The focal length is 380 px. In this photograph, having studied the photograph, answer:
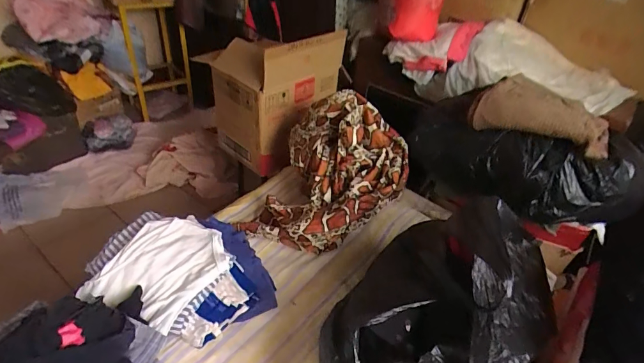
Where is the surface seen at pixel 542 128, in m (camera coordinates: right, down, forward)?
(0.469, -0.113, 0.812)

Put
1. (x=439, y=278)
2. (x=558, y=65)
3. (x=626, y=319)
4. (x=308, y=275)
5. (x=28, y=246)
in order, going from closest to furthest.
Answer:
1. (x=626, y=319)
2. (x=439, y=278)
3. (x=308, y=275)
4. (x=558, y=65)
5. (x=28, y=246)

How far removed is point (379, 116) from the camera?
957mm

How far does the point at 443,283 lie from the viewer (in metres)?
0.62

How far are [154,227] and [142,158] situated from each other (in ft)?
3.69

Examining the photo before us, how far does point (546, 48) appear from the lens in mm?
1226

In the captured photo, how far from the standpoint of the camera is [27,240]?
57.72 inches

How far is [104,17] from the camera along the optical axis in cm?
164.6

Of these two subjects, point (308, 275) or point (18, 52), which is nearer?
point (308, 275)

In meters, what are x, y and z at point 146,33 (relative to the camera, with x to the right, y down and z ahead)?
(-0.812, -0.685, 1.771)

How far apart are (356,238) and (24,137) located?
144.0 centimetres

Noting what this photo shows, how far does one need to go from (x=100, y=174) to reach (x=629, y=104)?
2.00 m

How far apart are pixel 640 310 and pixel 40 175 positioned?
193.7 centimetres

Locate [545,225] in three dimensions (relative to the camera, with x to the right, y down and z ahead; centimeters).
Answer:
(52.9, 10.5, 90.6)

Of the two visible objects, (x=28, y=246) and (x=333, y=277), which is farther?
(x=28, y=246)

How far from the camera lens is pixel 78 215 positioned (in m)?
1.58

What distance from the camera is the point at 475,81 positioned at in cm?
127.0

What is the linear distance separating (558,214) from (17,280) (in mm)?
1688

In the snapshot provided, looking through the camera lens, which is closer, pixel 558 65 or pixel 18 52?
pixel 558 65

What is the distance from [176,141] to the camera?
1758 mm

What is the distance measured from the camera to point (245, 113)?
1058mm

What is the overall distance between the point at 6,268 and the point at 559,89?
1.90 m

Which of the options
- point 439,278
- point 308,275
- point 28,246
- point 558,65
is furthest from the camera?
point 28,246
